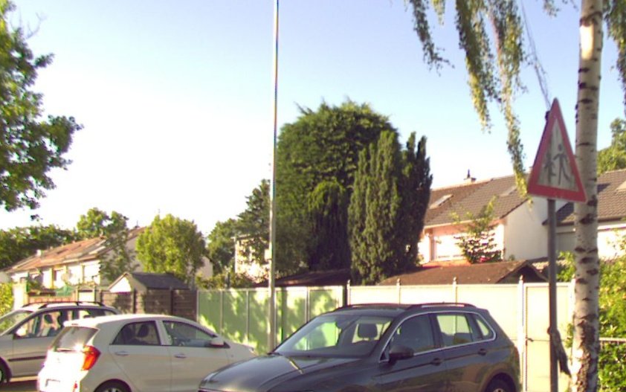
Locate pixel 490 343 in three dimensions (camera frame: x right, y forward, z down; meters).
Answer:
(2.15, 8.70, 1.72)

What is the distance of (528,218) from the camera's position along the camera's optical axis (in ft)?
108

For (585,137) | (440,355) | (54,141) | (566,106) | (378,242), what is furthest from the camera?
(54,141)

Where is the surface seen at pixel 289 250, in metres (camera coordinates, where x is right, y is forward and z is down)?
(-0.58, 19.83, 1.42)

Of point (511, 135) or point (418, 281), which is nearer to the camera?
point (511, 135)

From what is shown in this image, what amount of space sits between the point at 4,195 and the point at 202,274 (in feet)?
21.6

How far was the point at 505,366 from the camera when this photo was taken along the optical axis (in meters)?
8.79

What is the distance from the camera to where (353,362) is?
279 inches

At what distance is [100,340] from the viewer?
1087cm

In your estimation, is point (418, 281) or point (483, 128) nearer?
point (483, 128)

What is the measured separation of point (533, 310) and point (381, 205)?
4.57 meters

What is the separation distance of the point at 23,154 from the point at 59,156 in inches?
33.0

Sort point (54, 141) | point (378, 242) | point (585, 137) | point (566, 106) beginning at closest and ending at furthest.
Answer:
1. point (566, 106)
2. point (585, 137)
3. point (378, 242)
4. point (54, 141)

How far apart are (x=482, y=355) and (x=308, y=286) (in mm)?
8993

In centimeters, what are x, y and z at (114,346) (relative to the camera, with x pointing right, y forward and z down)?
(-286, 1092, 214)

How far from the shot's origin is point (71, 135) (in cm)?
2020

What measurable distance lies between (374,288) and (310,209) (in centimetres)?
1050

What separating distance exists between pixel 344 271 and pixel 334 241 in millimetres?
3051

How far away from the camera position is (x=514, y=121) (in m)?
7.95

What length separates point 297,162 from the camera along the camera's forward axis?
25.1 meters

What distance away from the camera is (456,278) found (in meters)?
13.7

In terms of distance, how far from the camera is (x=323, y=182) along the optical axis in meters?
24.7

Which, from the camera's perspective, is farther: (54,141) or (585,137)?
(54,141)
